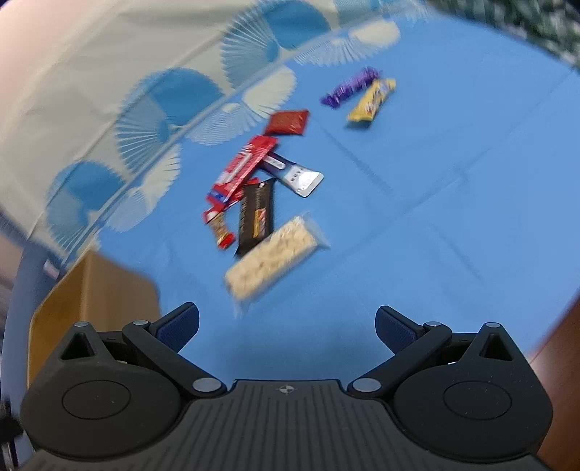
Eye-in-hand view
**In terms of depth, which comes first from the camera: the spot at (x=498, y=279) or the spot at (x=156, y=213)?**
The spot at (x=498, y=279)

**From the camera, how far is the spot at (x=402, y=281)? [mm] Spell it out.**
Two hundred thirty-seven millimetres

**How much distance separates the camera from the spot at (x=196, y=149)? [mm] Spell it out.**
Five hundred thirty millimetres

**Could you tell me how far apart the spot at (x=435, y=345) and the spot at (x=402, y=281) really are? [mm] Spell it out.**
One hundred seventy-seven millimetres

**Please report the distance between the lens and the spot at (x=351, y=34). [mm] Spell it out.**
Four hundred eighty-five millimetres

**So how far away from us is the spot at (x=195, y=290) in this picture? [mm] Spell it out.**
Three hundred fifty-four millimetres

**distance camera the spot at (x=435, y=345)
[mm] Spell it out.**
Seventy-one millimetres

